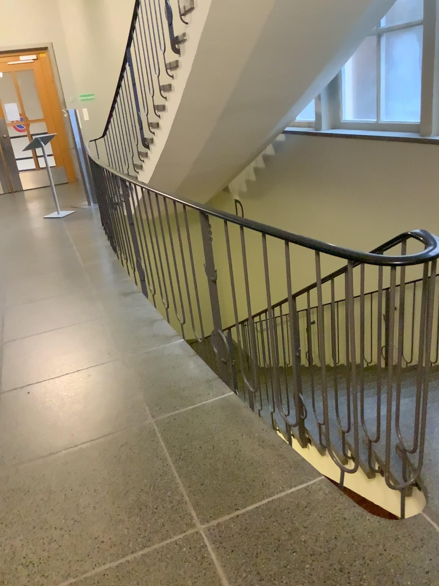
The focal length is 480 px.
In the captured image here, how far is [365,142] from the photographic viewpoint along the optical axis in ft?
15.0

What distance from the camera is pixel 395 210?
4551 millimetres

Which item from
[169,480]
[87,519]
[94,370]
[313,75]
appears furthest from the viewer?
[313,75]

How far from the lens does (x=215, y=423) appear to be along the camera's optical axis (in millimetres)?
2193

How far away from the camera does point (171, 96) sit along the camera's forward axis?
433cm

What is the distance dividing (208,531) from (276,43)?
327cm

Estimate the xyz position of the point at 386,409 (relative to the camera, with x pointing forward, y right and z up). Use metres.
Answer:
(1.76, 0.61, -0.45)

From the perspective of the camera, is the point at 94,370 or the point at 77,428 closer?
the point at 77,428

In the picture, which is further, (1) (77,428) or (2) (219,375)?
(2) (219,375)

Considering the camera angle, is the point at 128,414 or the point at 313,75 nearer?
the point at 128,414

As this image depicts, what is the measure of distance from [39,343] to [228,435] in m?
1.62

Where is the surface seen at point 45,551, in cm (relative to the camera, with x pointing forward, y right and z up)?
(165, -59, -90)

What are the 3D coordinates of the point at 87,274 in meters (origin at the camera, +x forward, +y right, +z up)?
(4.32, -1.17, 0.11)

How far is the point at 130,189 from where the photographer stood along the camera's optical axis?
3492mm

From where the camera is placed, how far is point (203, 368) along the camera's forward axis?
2.65 meters

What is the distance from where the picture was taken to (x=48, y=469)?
2025 millimetres

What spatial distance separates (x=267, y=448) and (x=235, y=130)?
12.1 ft

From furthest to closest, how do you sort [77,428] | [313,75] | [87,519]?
[313,75], [77,428], [87,519]

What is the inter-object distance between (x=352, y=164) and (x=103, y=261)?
266 cm

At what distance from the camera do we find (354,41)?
3.83 metres

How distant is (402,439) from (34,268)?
12.3 ft

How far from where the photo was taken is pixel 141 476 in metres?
1.93

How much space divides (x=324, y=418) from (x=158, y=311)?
166 cm
